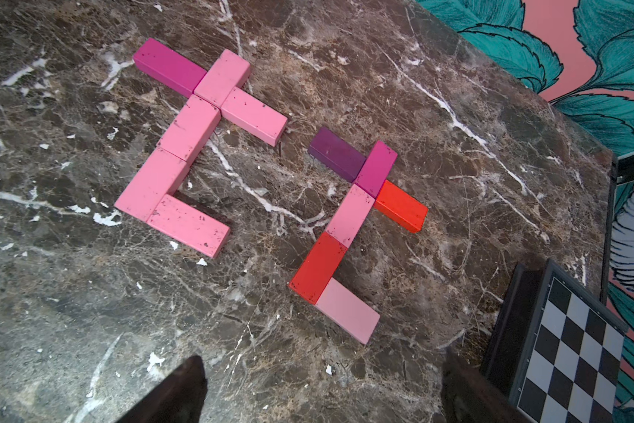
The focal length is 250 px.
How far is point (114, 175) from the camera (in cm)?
22.6
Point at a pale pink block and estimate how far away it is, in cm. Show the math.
Location: (338, 304)
Edge pixels: (323, 291), (373, 330)
Apparent size = √((373 - 323)² + (330 - 291)²) = 63 px
Actual size ≈ 5.9 cm
Distance from the camera = focal length × actual size / apparent size = 250 × 5.9 / 63 = 23.4 cm
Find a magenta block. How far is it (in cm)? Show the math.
Location: (157, 59)
Edge pixels: (160, 81), (176, 52)
Apparent size = √((176 - 160)² + (81 - 52)²) = 33 px
Actual size ≈ 3.1 cm
Distance from the camera = focal length × actual size / apparent size = 250 × 3.1 / 33 = 23.5 cm
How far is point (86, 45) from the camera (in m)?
0.243
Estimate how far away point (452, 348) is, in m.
0.276
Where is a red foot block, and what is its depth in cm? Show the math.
Location: (311, 279)
Edge pixels: (301, 296), (336, 240)
Apparent size = √((336 - 301)² + (296 - 240)²) = 66 px
Actual size ≈ 6.0 cm
Distance from the camera = focal length × actual size / apparent size = 250 × 6.0 / 66 = 22.7 cm
